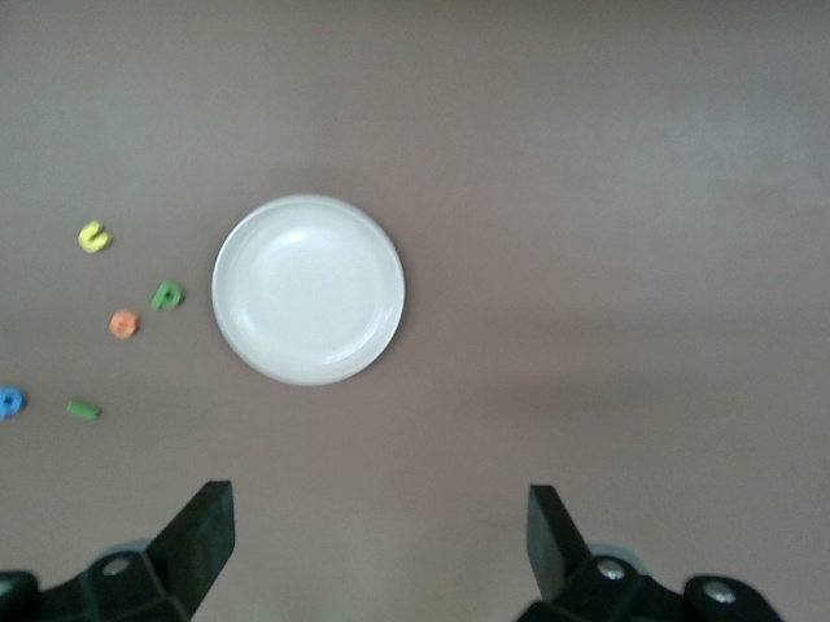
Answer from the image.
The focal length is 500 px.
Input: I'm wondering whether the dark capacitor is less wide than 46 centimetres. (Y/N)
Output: Not in view
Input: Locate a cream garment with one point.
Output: No cream garment in this image
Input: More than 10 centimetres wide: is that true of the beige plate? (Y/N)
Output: Y
